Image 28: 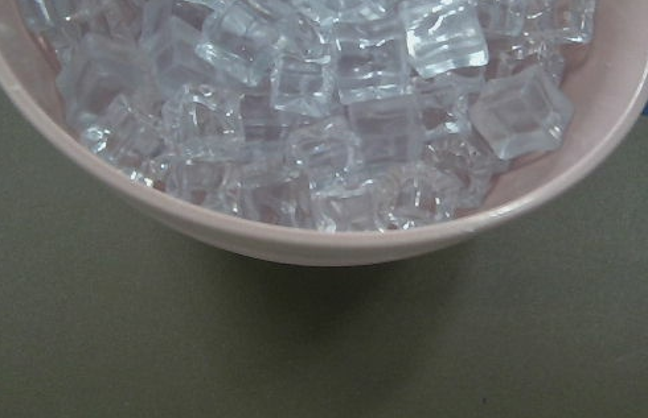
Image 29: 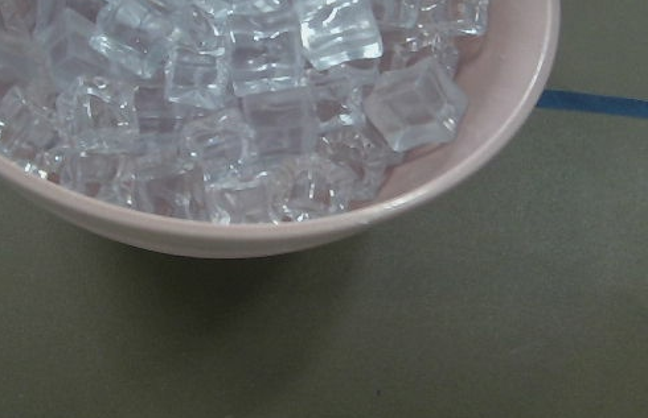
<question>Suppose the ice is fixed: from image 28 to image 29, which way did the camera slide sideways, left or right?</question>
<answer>right</answer>
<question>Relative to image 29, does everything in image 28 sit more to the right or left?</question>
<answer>right</answer>
